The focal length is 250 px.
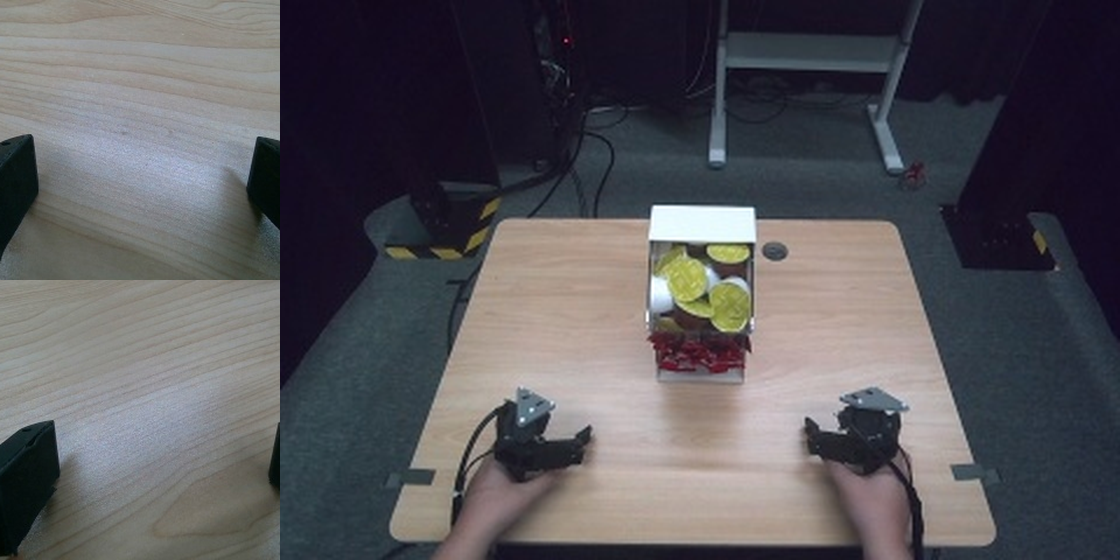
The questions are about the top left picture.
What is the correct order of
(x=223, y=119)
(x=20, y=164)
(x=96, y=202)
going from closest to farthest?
(x=20, y=164) → (x=96, y=202) → (x=223, y=119)

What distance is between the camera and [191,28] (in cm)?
14.4

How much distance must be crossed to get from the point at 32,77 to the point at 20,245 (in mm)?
78

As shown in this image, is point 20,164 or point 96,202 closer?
point 20,164

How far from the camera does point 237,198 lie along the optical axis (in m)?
0.102

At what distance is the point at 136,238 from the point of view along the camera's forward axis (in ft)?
0.303

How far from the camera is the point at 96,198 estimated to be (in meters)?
0.098

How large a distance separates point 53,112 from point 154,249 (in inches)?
2.84

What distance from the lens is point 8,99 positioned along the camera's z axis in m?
0.115

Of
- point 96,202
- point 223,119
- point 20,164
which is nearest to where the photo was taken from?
point 20,164

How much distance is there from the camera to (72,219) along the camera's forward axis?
9.3 cm

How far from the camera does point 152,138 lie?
111 millimetres

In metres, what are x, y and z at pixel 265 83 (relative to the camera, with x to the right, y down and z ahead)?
(0.061, -0.028, 0.129)

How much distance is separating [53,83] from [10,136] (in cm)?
3.3

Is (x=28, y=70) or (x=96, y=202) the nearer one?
(x=96, y=202)

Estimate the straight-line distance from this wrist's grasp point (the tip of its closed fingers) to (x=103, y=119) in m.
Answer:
0.023

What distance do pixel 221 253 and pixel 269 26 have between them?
0.127 meters

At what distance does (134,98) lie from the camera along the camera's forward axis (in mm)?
120

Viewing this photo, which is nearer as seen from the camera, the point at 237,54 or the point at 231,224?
the point at 231,224

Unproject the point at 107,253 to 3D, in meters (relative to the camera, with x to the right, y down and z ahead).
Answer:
(-0.012, 0.040, 0.089)

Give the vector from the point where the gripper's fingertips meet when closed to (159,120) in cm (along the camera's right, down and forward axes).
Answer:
(0.8, -1.5, 0.3)

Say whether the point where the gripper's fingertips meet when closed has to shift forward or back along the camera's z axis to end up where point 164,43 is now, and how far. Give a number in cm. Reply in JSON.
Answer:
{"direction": "forward", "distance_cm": 2.5}

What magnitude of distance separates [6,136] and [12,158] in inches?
1.63

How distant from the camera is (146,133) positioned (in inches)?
4.41

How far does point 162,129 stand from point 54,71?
6.1 centimetres

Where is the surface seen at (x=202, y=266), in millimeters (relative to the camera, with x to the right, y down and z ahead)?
(22, 44, 90)

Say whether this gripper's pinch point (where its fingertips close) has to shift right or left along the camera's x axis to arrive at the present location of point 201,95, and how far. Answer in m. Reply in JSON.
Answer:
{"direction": "right", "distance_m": 0.029}
